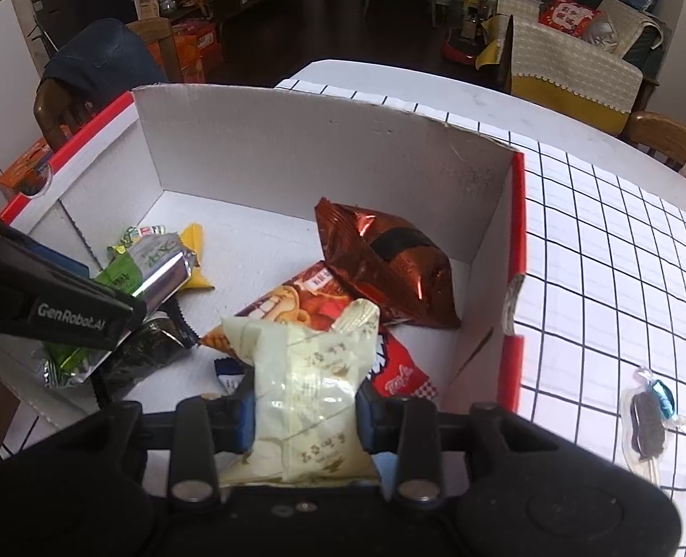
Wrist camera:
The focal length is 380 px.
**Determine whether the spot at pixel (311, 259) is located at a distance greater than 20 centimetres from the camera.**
yes

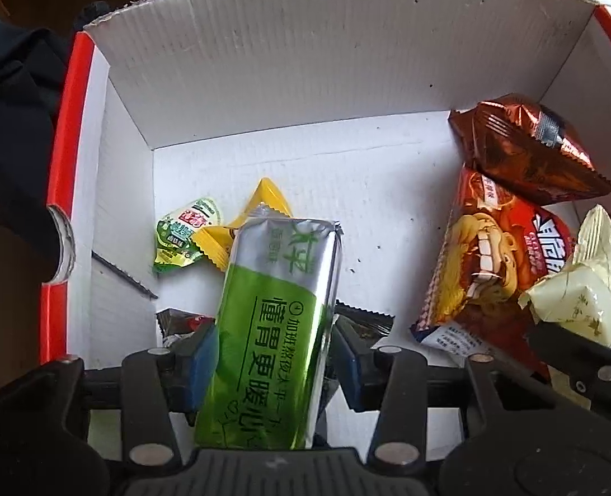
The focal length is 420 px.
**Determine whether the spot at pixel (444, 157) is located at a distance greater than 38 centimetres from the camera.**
no

